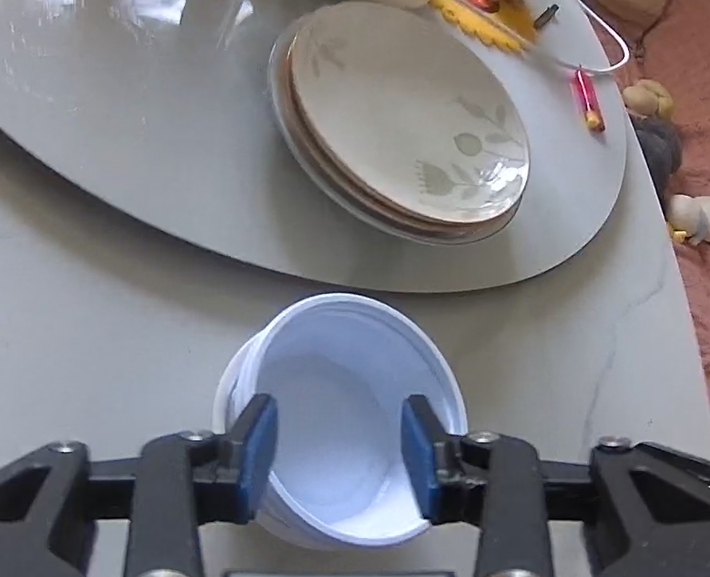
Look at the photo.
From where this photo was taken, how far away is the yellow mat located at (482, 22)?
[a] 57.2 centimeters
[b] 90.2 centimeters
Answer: a
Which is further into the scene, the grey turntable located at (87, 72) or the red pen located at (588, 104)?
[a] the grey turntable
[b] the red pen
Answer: b
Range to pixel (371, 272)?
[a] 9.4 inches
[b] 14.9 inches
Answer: b
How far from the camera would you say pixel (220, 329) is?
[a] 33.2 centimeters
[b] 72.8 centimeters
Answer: a
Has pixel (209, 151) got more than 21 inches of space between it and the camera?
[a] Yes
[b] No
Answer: b
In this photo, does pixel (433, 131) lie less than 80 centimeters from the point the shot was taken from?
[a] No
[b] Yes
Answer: b
